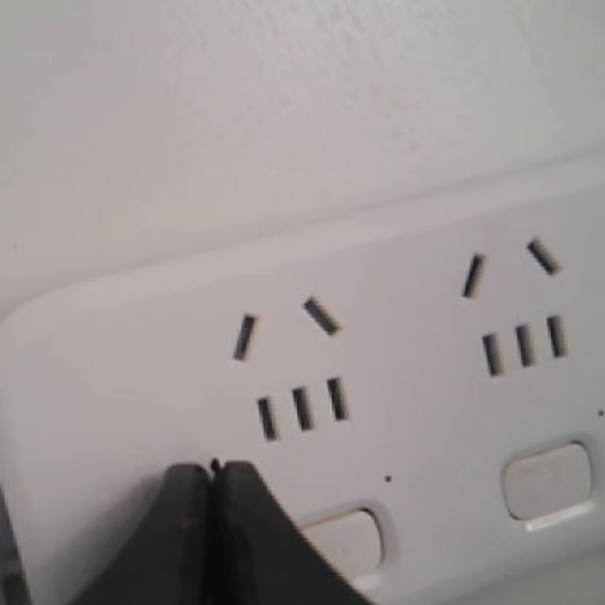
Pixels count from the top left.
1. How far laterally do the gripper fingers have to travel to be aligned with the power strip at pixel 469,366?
4.5 cm right
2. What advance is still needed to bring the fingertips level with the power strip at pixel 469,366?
approx. 2.6 cm
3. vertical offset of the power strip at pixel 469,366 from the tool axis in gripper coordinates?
2.1 cm up
